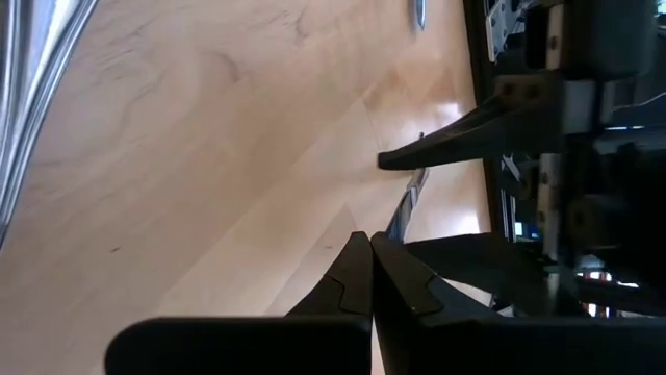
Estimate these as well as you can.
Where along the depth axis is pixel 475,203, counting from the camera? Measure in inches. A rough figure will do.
19 inches
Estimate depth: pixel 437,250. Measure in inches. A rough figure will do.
7 inches
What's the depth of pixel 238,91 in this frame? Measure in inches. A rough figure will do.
6 inches
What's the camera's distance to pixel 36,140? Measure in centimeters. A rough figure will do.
9 centimeters
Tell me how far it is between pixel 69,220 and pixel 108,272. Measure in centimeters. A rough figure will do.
2 centimeters
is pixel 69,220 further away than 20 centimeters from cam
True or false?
false
